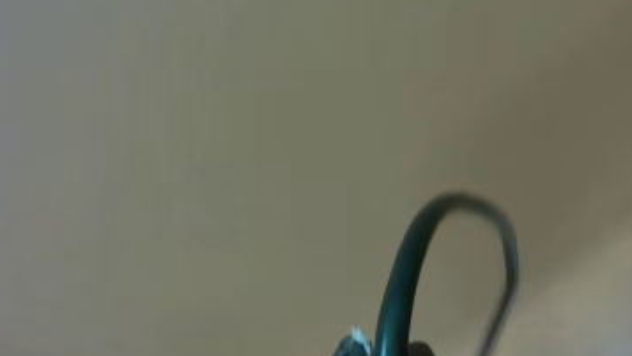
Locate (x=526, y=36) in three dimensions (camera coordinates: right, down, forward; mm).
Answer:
(166, -111, 430)

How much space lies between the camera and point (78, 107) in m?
0.400

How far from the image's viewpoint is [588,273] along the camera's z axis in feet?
1.954

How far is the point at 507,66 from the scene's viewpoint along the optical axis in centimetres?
44.2

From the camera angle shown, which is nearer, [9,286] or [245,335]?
[9,286]

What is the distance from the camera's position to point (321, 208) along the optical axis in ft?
1.589

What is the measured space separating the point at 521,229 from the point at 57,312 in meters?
0.411

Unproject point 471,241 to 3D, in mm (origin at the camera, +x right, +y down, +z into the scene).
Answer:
(150, 61, 540)

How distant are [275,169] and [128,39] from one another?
0.141 m

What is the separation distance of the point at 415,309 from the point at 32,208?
34.7cm

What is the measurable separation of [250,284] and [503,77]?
0.278 m

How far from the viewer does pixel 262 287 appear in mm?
519

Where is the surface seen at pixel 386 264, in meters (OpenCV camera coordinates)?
(0.067, 0.081, 0.535)

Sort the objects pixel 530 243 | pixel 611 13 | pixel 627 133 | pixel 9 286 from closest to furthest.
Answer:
pixel 611 13, pixel 9 286, pixel 627 133, pixel 530 243

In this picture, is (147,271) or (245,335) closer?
(147,271)

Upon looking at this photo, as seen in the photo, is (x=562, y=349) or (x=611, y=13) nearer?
(x=611, y=13)

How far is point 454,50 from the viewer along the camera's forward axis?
42.7cm

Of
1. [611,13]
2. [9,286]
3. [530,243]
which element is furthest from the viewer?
[530,243]

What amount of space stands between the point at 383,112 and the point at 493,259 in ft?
0.699

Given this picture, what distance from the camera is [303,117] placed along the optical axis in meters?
0.436

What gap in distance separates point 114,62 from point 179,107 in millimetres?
50

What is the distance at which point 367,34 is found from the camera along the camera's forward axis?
1.336ft

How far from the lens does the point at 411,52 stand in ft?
1.383
